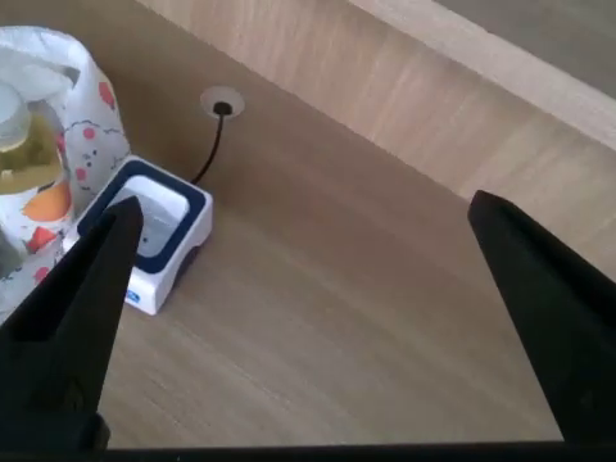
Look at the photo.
Quick one: point (191, 266) or point (161, 386), which is farther out from the camera? -> point (191, 266)
how far between point (161, 386) and point (479, 180) -> 403 mm
Point (44, 137) or point (350, 191), farther from camera? -> point (350, 191)
